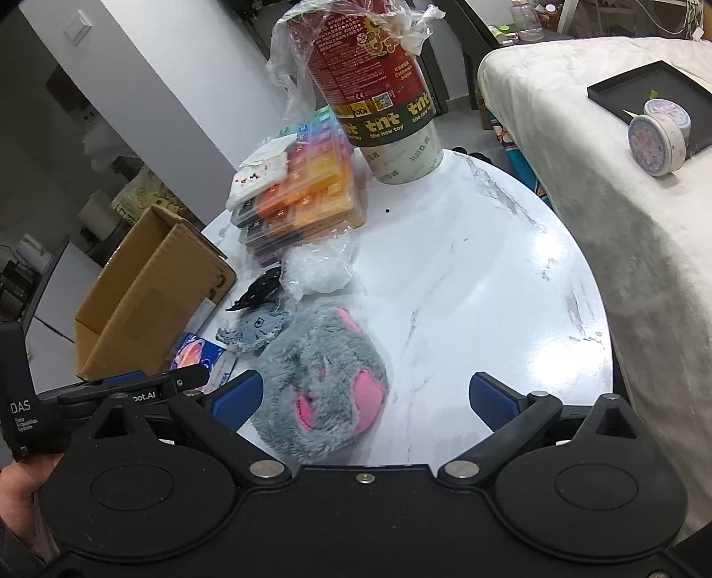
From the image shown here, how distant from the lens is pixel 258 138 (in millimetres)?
1101

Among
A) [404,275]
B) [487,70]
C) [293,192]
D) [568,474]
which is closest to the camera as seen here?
[568,474]

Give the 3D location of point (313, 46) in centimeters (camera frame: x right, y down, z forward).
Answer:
(-4.0, -18.9, 19.9)

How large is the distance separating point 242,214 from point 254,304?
97 millimetres

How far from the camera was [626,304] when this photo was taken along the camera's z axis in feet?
1.74

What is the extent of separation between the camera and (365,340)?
195 mm

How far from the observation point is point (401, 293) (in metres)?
0.26

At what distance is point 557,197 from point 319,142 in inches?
28.55

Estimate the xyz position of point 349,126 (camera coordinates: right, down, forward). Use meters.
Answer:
(-0.015, -0.158, 0.286)

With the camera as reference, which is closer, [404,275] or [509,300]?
[509,300]

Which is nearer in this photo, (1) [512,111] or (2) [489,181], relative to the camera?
(2) [489,181]

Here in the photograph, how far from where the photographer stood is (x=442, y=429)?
188 mm

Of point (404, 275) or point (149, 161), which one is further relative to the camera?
point (149, 161)

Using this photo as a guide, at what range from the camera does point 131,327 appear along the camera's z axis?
0.869 feet

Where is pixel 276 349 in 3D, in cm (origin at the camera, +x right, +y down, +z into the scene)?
(-5.3, 3.3, 18.9)

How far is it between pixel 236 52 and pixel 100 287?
1251mm

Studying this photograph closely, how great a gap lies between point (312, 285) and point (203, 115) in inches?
33.81

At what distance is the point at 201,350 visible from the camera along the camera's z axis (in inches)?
11.19

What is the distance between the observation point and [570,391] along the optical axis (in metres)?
0.17

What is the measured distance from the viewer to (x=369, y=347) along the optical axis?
0.639ft

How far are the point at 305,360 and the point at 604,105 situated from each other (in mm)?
949

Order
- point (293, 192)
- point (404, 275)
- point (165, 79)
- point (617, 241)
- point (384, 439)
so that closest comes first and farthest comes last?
1. point (384, 439)
2. point (404, 275)
3. point (293, 192)
4. point (617, 241)
5. point (165, 79)

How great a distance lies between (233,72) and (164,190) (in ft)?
1.76
